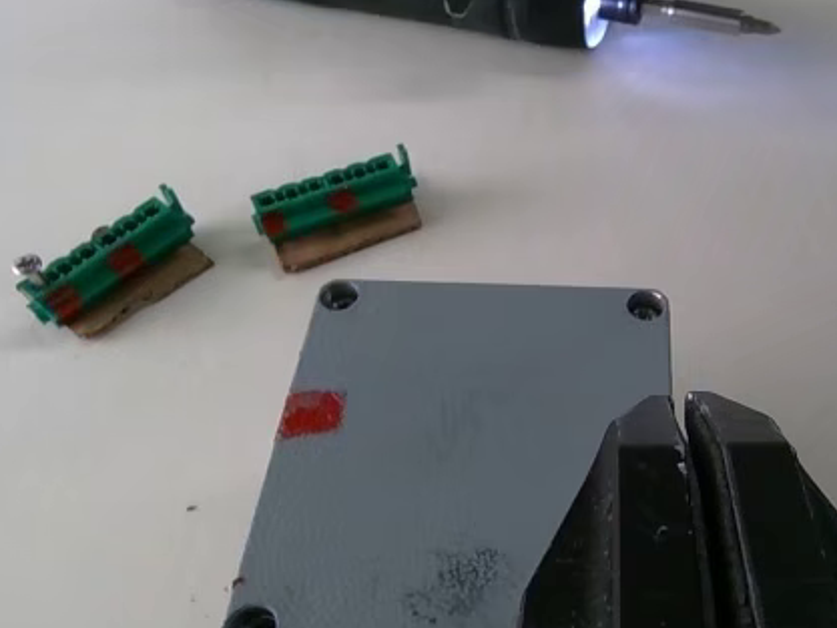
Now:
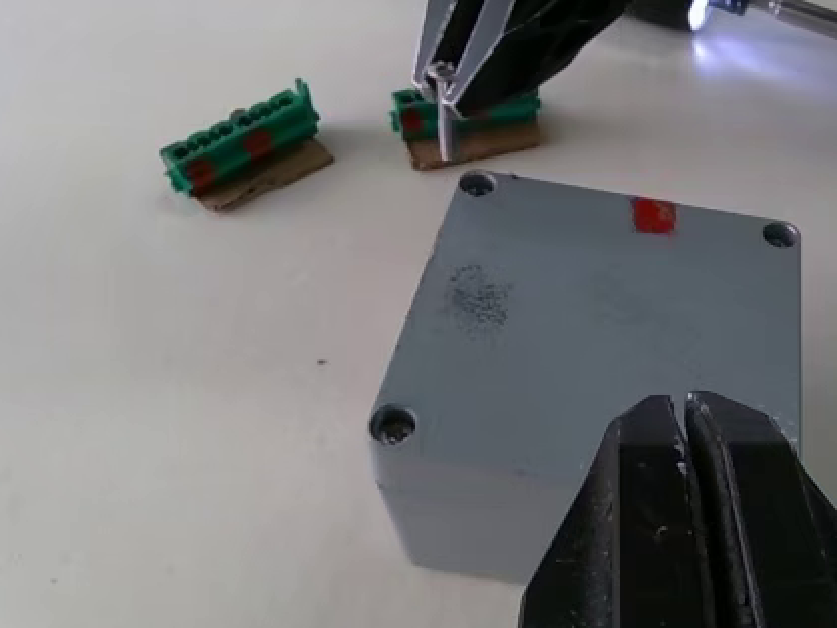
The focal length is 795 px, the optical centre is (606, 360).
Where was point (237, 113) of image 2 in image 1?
[100, 231]
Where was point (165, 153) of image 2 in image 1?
[22, 287]
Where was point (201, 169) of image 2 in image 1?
[64, 299]
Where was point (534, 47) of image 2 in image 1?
moved
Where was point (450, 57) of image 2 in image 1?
moved
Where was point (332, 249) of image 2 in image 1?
[212, 364]
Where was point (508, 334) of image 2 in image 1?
[356, 474]
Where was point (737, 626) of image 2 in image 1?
on the gripper
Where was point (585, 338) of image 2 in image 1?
[440, 467]
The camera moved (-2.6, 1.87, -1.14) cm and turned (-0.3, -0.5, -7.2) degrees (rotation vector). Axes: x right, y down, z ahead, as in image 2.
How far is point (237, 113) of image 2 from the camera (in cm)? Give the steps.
Same point in image 1: (100, 231)
Lens distortion: too large to triangulate
Depth by eye ≈ 23.3 cm
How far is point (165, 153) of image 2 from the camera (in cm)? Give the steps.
Same point in image 1: (22, 287)
Lens distortion: too large to triangulate
Depth by eye ≈ 22.0 cm
